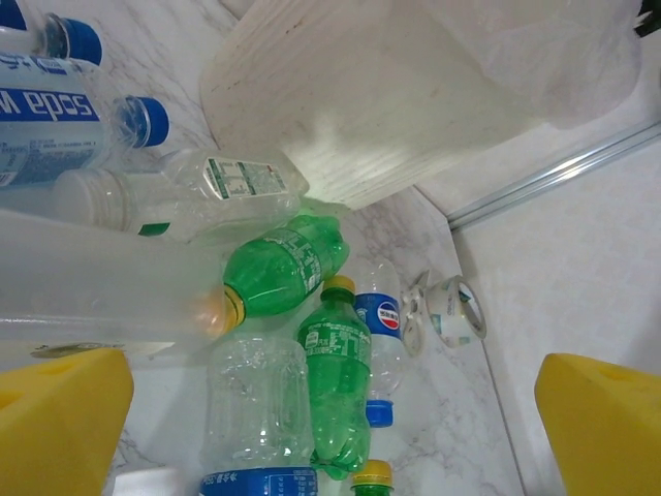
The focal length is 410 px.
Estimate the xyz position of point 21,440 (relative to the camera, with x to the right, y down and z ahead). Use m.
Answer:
(-0.050, 0.032, 0.065)

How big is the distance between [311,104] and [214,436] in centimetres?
24.2

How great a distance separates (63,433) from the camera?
7.4cm

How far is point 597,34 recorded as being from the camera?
23.3cm

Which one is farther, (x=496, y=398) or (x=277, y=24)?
(x=496, y=398)

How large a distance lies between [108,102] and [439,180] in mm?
675

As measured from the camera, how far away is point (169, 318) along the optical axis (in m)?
0.205

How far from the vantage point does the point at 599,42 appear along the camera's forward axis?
23.8 centimetres

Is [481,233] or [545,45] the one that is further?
[481,233]

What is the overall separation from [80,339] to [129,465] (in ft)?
0.268

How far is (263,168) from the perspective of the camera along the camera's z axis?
0.305 metres

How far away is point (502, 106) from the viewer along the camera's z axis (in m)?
0.294

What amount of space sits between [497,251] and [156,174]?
2.457 ft

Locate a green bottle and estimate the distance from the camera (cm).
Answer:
(336, 383), 28.8 cm

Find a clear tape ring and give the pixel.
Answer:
(454, 311)

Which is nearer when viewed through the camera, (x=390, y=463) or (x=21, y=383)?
(x=21, y=383)

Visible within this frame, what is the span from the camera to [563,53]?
9.12 inches

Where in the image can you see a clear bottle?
(259,408)

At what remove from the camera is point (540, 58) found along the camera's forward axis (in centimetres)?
23.0

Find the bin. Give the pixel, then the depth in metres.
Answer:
(382, 93), 0.294 metres

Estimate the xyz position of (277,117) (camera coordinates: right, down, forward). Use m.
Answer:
(-0.043, -0.106, 0.333)
